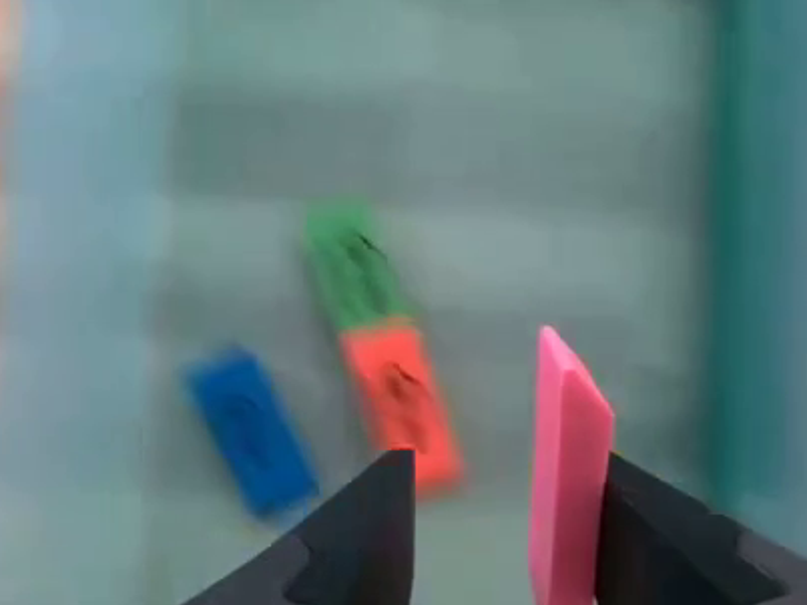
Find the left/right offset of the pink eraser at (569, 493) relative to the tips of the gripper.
0.7 centimetres right.
